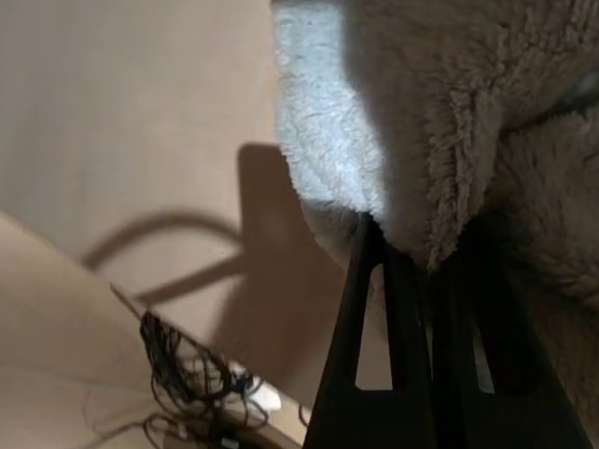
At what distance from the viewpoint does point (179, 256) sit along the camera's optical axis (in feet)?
0.64

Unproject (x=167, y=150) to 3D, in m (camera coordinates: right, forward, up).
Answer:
(-0.039, 0.180, 0.022)

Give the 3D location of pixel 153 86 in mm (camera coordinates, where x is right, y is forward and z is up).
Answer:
(-41, 173, 39)

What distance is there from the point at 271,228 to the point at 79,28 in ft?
0.26

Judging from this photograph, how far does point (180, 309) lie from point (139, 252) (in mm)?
24

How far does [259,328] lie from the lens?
19.2 centimetres

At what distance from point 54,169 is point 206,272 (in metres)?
0.06

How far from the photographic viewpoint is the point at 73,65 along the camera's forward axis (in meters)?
0.18

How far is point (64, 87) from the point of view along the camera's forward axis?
0.612ft

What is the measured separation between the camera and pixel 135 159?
0.19 meters

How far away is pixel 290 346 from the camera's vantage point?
19.0 centimetres

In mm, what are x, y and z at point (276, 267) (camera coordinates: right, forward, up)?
(-7, 181, -13)

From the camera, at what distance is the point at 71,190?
7.95 inches

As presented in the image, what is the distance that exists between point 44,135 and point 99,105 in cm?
2.7

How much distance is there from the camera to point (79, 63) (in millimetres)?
181

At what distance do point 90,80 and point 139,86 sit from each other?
0.02 m

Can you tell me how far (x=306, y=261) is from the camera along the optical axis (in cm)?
17.6

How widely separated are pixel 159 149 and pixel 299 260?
5.4 cm
